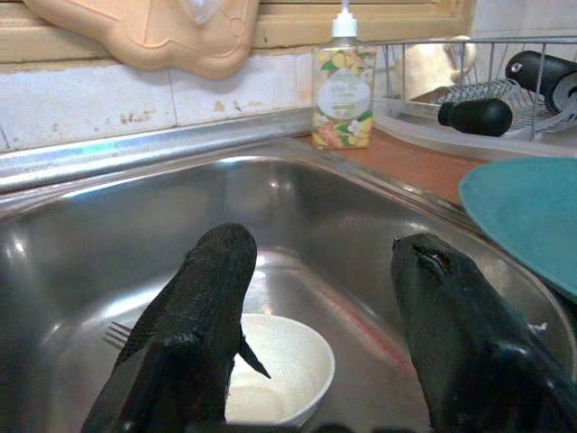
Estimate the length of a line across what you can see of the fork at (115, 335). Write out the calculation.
Real size ~ 2.2 cm
Endpoints: (111, 345), (121, 324)
Size in the image = sqrt((121 - 111)**2 + (345 - 324)**2) = 23 px
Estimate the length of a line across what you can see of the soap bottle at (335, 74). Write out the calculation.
Real size ~ 7.1 cm
Endpoints: (313, 74), (373, 74)
Size in the image = 373 - 313 = 60 px
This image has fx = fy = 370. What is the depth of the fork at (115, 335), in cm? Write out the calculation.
Depth = focal length * real size / size in the image = 370 * 2.2 / 23 = 35.4 cm
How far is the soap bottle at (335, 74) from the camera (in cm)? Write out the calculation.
Depth = focal length * real size / size in the image = 370 * 7.1 / 60 = 43.8 cm
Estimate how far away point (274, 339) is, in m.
0.359
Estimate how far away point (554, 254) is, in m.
0.217
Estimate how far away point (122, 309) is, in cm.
38.8
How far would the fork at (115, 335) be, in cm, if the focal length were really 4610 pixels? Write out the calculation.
Depth = focal length * real size / size in the image = 4610 * 2.2 / 23 = 441.0 cm
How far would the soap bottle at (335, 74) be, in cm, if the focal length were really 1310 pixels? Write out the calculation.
Depth = focal length * real size / size in the image = 1310 * 7.1 / 60 = 155.0 cm
